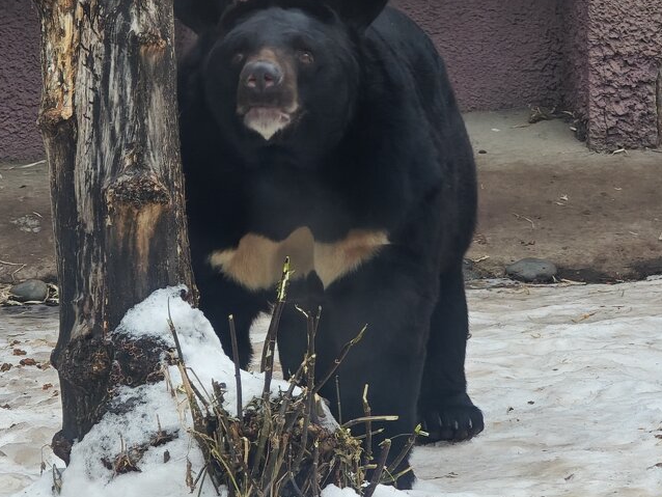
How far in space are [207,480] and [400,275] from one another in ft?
5.94

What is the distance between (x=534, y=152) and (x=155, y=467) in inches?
393

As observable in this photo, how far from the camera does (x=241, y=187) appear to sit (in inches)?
310

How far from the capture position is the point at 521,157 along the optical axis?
16001 millimetres

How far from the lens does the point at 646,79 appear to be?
16048 millimetres

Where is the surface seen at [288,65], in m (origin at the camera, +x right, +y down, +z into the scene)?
(-0.11, -0.47, 7.54)

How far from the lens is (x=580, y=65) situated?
1635 centimetres

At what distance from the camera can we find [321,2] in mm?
8091

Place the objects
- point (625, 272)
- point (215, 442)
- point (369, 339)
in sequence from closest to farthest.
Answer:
point (215, 442) < point (369, 339) < point (625, 272)

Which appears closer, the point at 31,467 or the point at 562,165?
the point at 31,467

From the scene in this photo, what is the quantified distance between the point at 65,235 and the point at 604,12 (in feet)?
30.8

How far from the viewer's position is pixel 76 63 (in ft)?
22.1

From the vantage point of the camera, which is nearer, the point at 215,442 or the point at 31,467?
the point at 215,442

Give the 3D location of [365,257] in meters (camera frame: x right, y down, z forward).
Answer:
(0.09, 0.03, 7.93)

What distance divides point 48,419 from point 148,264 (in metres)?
3.00

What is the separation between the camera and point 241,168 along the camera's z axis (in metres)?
7.85

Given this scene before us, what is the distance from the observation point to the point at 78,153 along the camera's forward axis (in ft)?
22.1

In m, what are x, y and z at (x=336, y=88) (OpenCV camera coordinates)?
(0.02, -0.42, 7.77)

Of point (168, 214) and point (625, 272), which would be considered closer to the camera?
point (168, 214)

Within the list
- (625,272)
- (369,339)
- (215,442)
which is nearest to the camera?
(215,442)

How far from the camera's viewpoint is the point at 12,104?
54.3 ft

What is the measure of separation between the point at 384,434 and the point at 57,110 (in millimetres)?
1872

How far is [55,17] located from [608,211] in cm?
867
